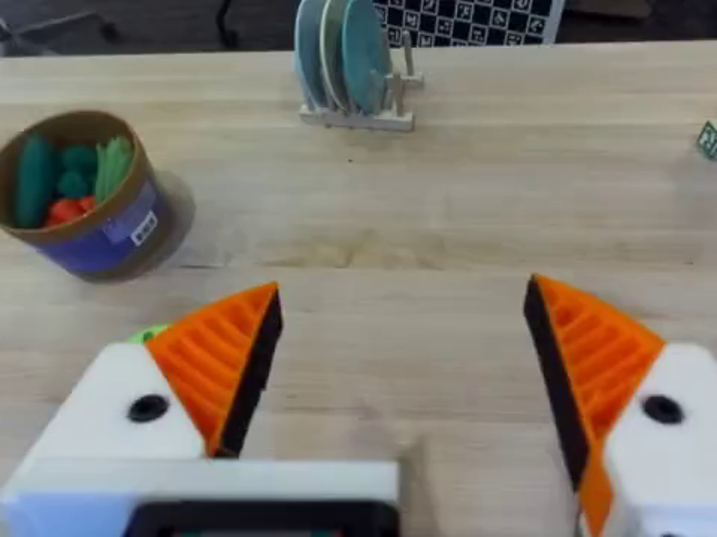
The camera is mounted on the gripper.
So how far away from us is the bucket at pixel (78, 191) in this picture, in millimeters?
515 mm
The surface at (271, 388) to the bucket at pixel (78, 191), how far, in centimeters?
25.6 cm
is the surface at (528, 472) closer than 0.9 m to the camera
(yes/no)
yes
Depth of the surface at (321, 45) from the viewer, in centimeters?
52.7 cm
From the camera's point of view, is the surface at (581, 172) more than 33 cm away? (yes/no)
yes
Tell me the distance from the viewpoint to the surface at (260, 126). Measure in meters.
0.625 m
